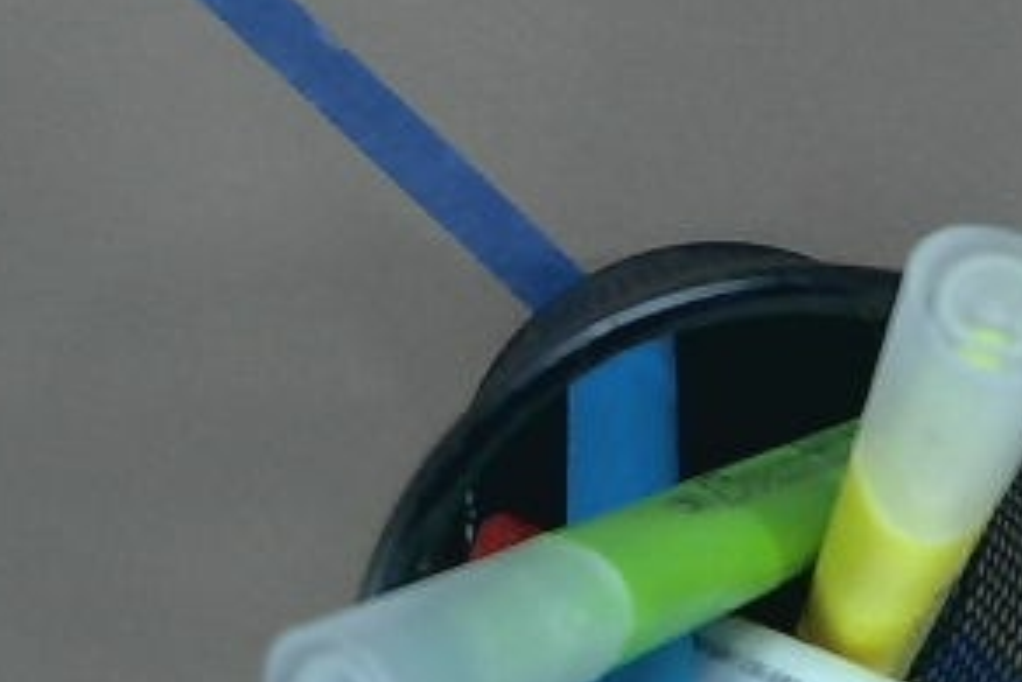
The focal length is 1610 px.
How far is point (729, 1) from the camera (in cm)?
24.9
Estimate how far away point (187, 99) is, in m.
0.25
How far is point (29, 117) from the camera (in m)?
0.25
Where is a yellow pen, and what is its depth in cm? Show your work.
Position in the image: (992, 323)
Edges: (862, 423), (1011, 472)
Span in the image = √((1011 - 862)² + (472 - 423)²) = 157 px
Physical span ≈ 1.5 cm
Depth = focal length × physical span / span in the image = 1610 × 1.5 / 157 = 15.4 cm
